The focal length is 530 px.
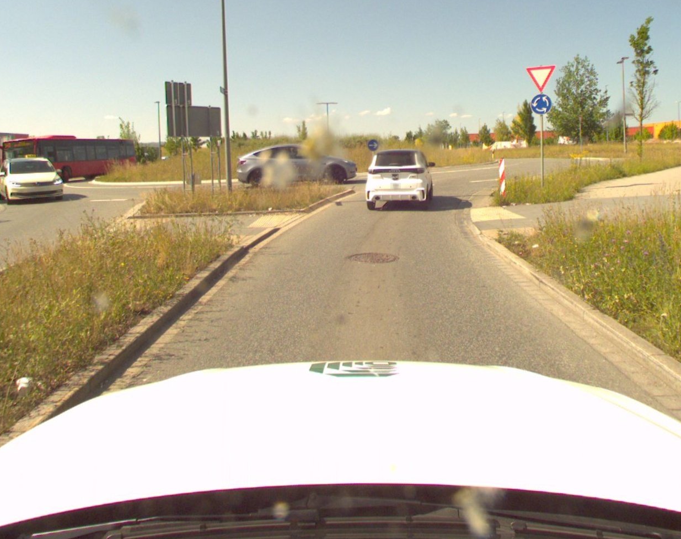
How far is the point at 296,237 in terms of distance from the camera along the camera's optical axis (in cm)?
970

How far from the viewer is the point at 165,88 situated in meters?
14.3

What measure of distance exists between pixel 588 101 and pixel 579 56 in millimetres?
5538

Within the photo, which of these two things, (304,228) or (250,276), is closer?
(250,276)

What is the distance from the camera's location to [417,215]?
39.8ft

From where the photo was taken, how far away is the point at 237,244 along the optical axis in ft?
27.5

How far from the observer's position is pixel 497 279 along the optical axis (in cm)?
641

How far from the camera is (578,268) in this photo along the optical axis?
5556 mm

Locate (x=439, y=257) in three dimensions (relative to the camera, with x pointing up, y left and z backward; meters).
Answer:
(0.19, -1.40, -7.74)

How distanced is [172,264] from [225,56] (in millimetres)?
9671

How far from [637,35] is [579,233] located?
20.6m

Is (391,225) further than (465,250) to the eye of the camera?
Yes

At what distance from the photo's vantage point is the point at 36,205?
18.6m

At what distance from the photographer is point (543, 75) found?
14324mm

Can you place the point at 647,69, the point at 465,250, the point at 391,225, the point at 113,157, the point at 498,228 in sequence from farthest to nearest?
the point at 113,157 > the point at 647,69 > the point at 391,225 > the point at 498,228 > the point at 465,250

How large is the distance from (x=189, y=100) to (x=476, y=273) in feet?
37.0

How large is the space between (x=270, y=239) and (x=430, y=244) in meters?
2.78

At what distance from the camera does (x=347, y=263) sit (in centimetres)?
741

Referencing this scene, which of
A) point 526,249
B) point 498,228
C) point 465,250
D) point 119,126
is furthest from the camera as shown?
point 119,126

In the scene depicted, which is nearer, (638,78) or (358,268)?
(358,268)

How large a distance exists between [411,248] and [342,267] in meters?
1.92

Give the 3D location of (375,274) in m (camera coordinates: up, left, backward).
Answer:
(-0.05, -0.44, -6.75)

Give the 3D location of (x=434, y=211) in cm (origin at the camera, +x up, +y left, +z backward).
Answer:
(135, -220, -1257)
